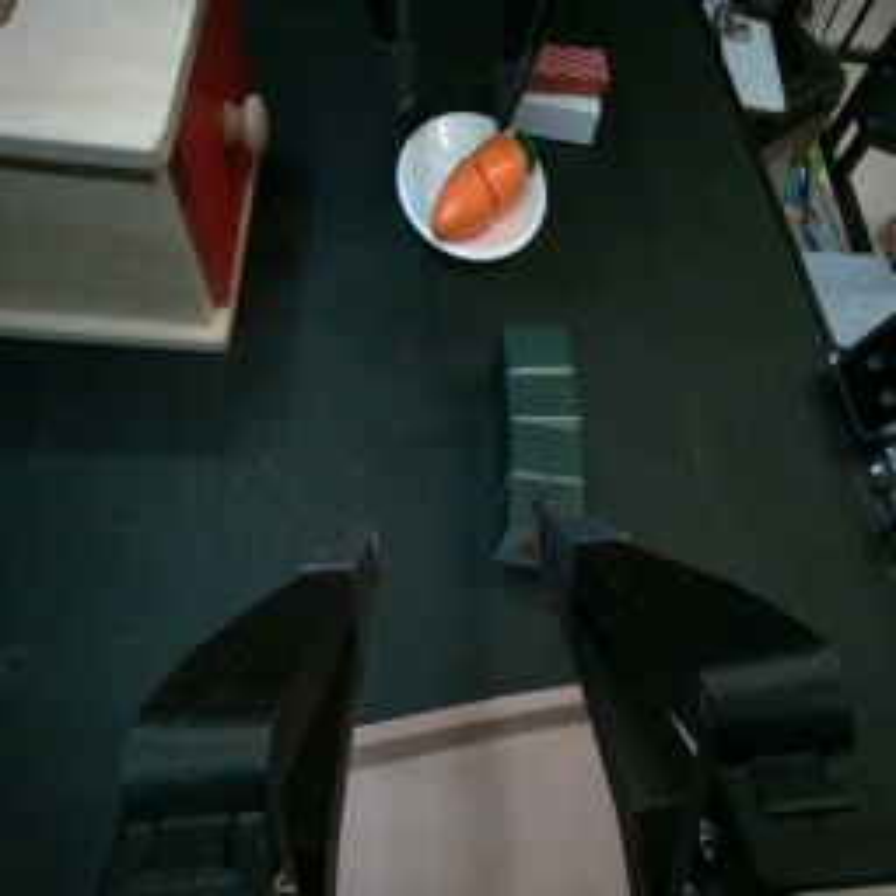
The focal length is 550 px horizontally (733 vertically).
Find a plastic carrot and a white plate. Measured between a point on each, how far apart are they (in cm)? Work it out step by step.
Plastic carrot: at (491, 183), depth ~ 34.3 cm
White plate: at (432, 155), depth ~ 37.3 cm
Gap in the image plane ~ 4.6 cm
Depth gap = 37.3 - 34.3 = 3.0 cm
Distance = sqrt(gap in the image plane**2 + depth gap**2) = sqrt(4.6**2 + 3.0**2) = 5.5 cm
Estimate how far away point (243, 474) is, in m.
0.287
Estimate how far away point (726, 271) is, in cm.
37.1
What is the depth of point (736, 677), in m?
0.073
